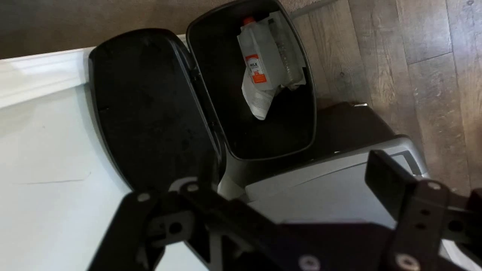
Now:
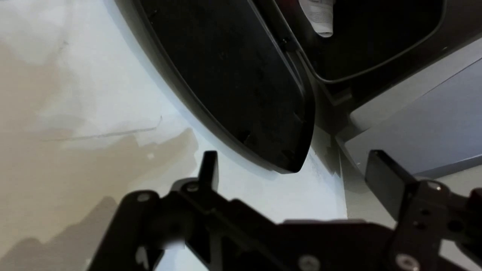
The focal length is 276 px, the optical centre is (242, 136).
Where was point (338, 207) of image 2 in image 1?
hidden
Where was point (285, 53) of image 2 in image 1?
[212, 131]
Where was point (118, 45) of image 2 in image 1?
[77, 127]
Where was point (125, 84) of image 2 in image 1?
[74, 152]
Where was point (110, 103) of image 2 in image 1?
[60, 163]
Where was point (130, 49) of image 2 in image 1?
[84, 129]
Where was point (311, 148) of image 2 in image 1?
hidden
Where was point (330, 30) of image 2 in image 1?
[263, 115]
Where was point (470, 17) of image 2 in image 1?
[334, 142]
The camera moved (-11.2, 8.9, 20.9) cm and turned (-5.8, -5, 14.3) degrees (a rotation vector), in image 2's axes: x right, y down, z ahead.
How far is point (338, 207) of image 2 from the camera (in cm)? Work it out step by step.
Match in image 1: hidden, so can't triangulate
Depth ≈ 64.0 cm
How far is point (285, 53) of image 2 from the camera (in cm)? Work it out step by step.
Match in image 1: (212, 131)
Lens distortion: small
With the camera's turn undone = (212, 131) rotated by (5.8, 5, -14.3) degrees = (232, 108)
Shift in y = 108 - 53 = 55 px
Pixels from centre = 108 - 136 = -28 px
Depth = (focal length · move down - pixels from centre · move ahead) / shift = (276 · 8.9 - (-28) · 20.9) / 55 = (2456.4 - (-585.2)) / 55 = 3041.6 / 55 = 55.3 cm
